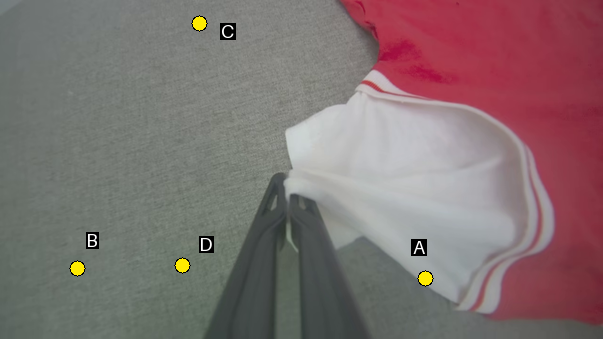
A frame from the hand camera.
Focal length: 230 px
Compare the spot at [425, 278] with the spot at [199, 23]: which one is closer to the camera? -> The spot at [425, 278]
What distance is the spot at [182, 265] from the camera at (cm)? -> Roughly 11.9 cm
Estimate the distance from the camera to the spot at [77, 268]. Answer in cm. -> Roughly 12.2 cm
